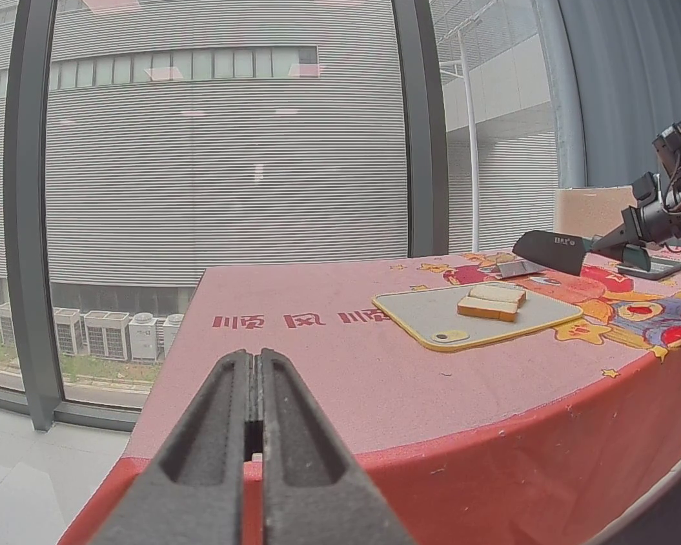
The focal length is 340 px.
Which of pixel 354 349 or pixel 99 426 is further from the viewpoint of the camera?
pixel 99 426

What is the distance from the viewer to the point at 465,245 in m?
1.367

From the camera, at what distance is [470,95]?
123.9 centimetres

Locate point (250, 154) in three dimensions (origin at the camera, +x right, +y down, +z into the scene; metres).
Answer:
(-0.302, -0.406, 1.088)

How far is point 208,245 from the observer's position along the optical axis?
1129mm

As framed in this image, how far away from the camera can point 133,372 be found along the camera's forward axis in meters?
1.173

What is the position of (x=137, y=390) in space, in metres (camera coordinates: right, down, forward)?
(-0.767, 0.517, 1.197)

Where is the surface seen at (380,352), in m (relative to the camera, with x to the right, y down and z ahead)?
(0.044, 0.085, 0.377)

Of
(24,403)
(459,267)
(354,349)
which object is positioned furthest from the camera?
(24,403)

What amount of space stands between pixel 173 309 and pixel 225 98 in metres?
0.801

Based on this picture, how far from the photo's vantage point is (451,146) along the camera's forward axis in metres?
1.255

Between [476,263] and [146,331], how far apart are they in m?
1.107

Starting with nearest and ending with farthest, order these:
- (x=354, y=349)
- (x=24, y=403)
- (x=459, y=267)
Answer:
1. (x=354, y=349)
2. (x=459, y=267)
3. (x=24, y=403)

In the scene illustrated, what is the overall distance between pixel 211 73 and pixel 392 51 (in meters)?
0.708

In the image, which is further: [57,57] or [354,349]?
[57,57]

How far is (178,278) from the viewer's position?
3.703ft

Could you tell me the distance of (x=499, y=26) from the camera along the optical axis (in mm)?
1213

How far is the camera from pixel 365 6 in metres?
1.069

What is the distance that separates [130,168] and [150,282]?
0.426 meters

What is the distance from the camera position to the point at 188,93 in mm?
970

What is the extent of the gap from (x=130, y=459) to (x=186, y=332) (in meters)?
0.213

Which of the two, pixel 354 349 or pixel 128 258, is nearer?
pixel 354 349

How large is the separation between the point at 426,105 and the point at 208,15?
856 millimetres
